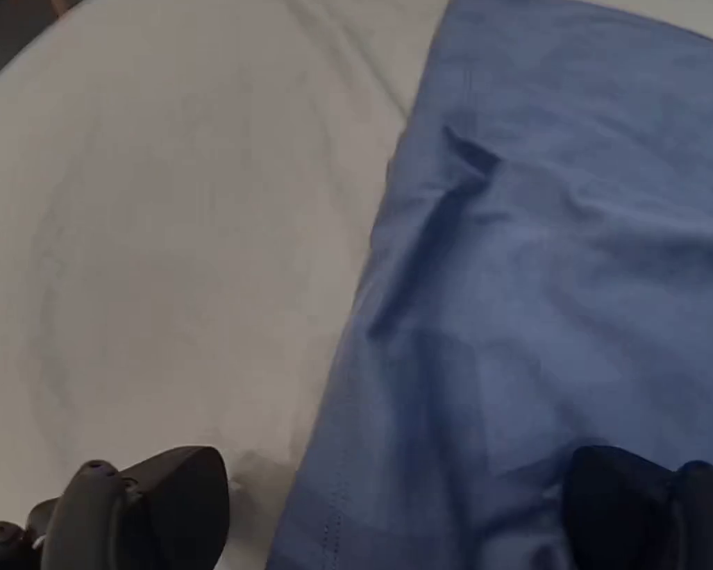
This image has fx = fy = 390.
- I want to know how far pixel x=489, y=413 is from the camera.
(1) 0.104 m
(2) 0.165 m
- 1
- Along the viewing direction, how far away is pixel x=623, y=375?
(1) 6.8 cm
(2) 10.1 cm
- 2
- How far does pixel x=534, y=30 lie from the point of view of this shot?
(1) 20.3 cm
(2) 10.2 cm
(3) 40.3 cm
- 1
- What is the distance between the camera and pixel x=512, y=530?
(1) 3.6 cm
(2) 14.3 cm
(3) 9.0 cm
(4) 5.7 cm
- 3
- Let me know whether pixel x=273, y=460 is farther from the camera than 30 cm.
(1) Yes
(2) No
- 2
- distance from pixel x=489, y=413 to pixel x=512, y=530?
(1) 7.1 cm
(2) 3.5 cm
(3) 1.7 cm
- 2
